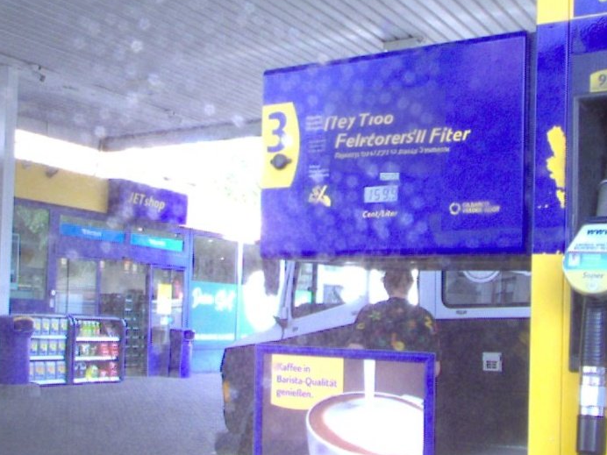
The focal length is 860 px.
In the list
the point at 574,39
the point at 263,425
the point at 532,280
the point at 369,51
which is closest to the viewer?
the point at 574,39

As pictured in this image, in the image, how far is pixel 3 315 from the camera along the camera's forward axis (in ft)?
39.1

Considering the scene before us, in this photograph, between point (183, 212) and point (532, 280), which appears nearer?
point (532, 280)

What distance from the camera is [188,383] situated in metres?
15.5

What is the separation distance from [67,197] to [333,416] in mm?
9914

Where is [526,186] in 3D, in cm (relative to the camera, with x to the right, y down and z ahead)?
(36, -6, 145)

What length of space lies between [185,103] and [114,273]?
31.4ft

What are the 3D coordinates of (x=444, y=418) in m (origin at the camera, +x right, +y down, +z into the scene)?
(0.89, 1.17, 5.48)

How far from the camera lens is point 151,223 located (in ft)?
54.1

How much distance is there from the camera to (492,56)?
151 centimetres

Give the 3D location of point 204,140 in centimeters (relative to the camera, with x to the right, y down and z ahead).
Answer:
(-191, -157, 1644)

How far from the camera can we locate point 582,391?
5.07 meters

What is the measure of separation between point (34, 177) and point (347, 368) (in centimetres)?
979

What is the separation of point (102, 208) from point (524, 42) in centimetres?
1442

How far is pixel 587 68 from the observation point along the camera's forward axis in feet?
4.72

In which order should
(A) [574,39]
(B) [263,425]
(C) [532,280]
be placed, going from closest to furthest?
(A) [574,39] < (C) [532,280] < (B) [263,425]

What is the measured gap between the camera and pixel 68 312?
1472cm

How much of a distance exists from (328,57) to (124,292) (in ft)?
73.4

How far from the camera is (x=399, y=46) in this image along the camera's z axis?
4.73ft

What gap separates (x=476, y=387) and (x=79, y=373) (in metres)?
9.96

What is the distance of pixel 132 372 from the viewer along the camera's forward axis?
17298 millimetres

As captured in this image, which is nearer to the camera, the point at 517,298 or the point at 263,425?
the point at 517,298

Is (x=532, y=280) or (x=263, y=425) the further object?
(x=263, y=425)
